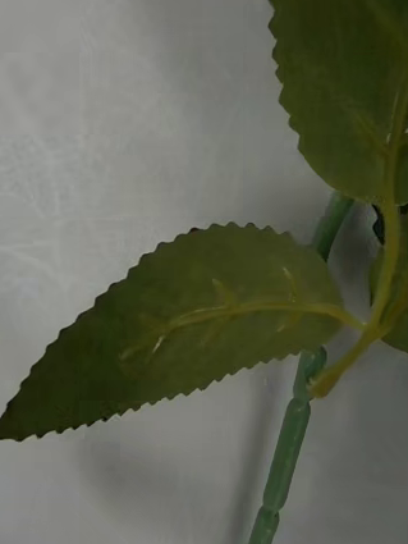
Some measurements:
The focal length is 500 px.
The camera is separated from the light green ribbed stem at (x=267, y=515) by 13.1 cm.
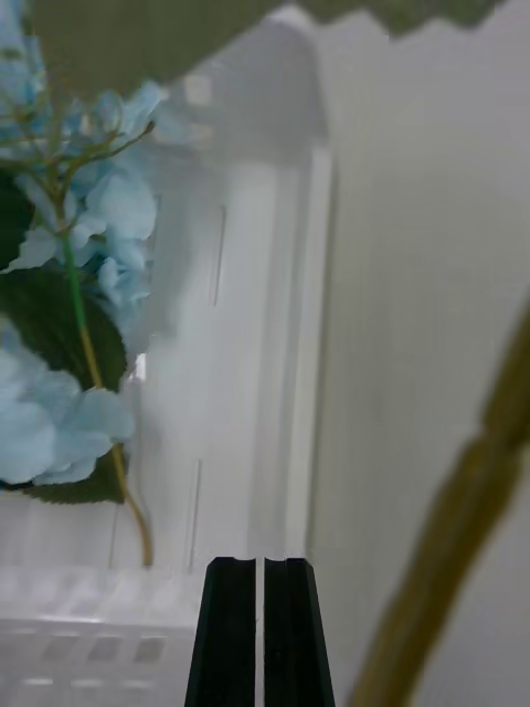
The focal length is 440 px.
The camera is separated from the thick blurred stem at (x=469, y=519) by 30.3 cm.
